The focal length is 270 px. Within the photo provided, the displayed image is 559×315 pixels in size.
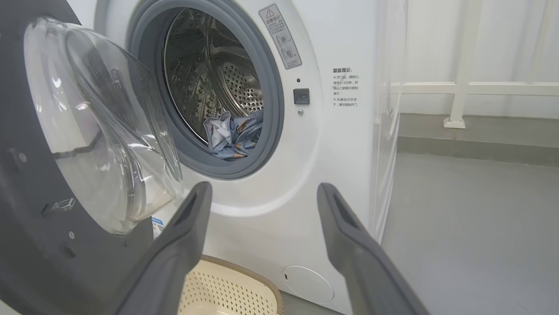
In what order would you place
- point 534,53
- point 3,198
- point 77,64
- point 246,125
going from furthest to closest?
point 534,53 → point 246,125 → point 77,64 → point 3,198

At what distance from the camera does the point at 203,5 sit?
371mm

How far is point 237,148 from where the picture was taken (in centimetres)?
57.6

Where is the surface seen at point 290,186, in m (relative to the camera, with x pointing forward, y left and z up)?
(0.455, -0.016, -0.050)

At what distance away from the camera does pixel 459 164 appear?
1.02m

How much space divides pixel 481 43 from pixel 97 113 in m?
1.25

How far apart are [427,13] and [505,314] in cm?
99.6

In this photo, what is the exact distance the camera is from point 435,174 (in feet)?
3.24

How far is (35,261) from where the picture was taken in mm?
170

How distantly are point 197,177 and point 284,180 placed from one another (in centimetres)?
20.0

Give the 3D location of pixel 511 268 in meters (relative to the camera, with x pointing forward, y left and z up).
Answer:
(0.621, -0.528, -0.253)

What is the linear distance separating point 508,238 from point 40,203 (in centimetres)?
93.9

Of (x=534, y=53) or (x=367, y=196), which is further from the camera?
(x=534, y=53)

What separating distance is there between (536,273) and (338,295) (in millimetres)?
467

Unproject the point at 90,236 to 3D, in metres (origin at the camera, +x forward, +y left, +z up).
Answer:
(0.233, 0.180, -0.075)

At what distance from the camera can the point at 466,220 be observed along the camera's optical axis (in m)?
0.77

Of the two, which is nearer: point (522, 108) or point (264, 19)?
point (264, 19)

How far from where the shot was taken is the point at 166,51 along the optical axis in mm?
554

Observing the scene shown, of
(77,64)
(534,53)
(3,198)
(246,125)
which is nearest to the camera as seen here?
(3,198)

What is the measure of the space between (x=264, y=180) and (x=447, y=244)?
0.54 metres

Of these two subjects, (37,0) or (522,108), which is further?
(522,108)

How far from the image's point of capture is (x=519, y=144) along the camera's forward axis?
3.154 feet

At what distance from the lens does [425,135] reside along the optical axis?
1.10 meters
